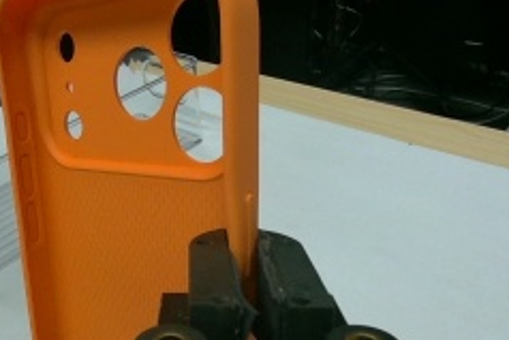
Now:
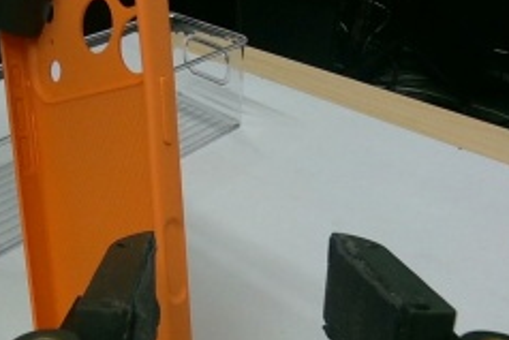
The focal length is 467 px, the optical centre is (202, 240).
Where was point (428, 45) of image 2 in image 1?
[402, 45]
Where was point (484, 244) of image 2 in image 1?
[433, 232]
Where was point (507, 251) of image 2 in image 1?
[455, 236]
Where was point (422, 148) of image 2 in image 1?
[375, 147]
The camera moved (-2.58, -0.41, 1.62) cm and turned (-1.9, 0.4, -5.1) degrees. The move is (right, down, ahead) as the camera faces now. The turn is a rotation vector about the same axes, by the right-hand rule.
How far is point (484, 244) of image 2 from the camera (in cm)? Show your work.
In image 1: (433, 232)
Lens distortion: small
Corrected for the turn = (433, 232) rotated by (1.9, -0.4, 5.1) degrees = (430, 237)
Shift in x = 430 - 484 = -54 px
Pixels from centre = 430 - 202 = 228 px
Depth = (focal length * move right - pixels from centre * move ahead) / shift = (467 * (-2.58) - 228 * 1.62) / (-54) = (-1204.86 - 369.36) / (-54) = -1574.22 / (-54) = 29.2 cm
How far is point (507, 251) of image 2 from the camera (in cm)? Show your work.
In image 1: (455, 236)
Lens distortion: small
Corrected for the turn = (455, 236) rotated by (1.9, -0.4, 5.1) degrees = (451, 243)
Shift in x = 451 - 507 = -56 px
Pixels from centre = 451 - 202 = 249 px
Depth = (focal length * move right - pixels from centre * move ahead) / shift = (467 * (-2.58) - 249 * 1.62) / (-56) = (-1204.86 - 403.38) / (-56) = -1608.24 / (-56) = 28.7 cm
